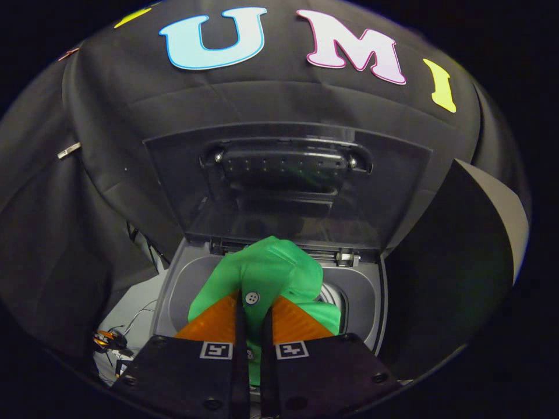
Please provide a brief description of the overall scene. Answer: A gripper with two orange fingers reaches towards a bundle of fabric at the opening of a top-loading appliance whose lid is raised. Dark cloth is draped behind it, with large colourful letters attached near the top. Some cables and a small orange and black object are visible at the lower left.
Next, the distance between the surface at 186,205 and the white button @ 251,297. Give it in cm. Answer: 18 centimetres
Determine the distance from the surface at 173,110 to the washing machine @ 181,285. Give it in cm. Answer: 50 centimetres
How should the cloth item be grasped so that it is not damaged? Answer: Pinch a fold gently, avoiding the buttons.
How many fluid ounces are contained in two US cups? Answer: 16 US fluid ounces.
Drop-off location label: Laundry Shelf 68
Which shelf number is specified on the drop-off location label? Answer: The label specifies shelf number 68.
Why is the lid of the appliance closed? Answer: The lid is not closed; it is standing open.
